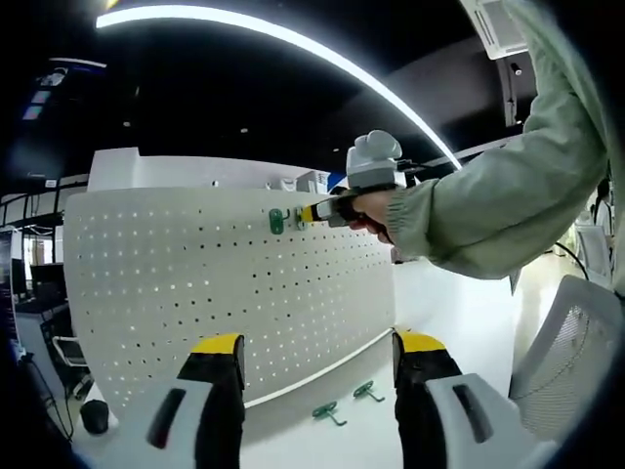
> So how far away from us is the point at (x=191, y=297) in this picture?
24.2 centimeters
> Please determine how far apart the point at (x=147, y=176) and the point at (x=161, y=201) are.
276.4 centimeters
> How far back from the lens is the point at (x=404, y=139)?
335.5 centimeters
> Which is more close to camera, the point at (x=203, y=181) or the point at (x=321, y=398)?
the point at (x=321, y=398)
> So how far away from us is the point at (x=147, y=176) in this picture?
196.0 centimeters
